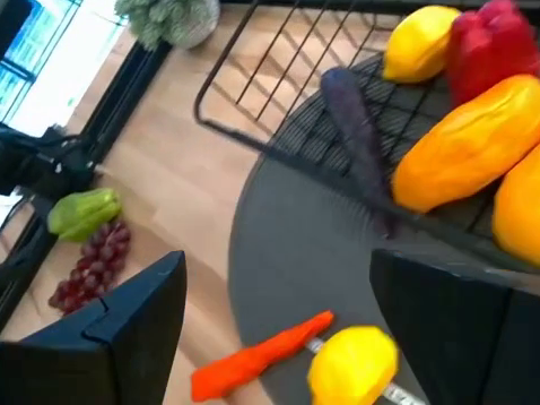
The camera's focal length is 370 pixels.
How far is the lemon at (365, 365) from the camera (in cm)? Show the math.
True span ≈ 5.8 cm
Opposite edges: (311, 365), (397, 365)
Span in the image = 397 − 311 = 86 px
Distance from the camera = focal length × true span ÷ span in the image = 370 × 5.8 ÷ 86 = 25.0 cm
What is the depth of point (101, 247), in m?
0.462
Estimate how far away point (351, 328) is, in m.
0.265
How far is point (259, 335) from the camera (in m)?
0.336
